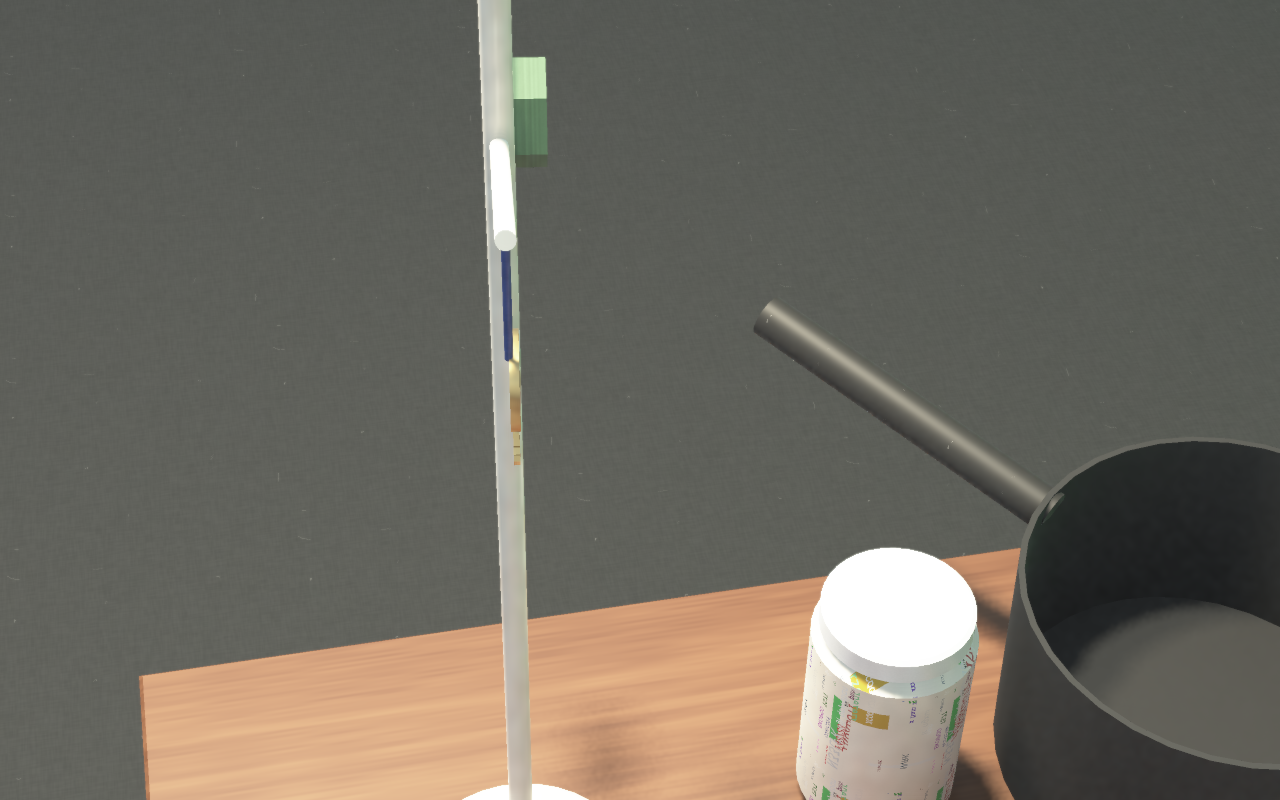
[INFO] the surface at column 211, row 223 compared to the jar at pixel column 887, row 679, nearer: the jar at pixel column 887, row 679
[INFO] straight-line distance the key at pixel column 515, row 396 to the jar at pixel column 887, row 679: 0.4 meters
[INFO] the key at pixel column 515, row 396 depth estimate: 0.7 meters
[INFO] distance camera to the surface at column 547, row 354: 2.4 meters
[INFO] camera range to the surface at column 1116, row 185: 2.6 meters
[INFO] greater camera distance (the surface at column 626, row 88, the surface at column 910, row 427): the surface at column 626, row 88
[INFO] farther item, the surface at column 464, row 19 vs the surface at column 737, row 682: the surface at column 464, row 19
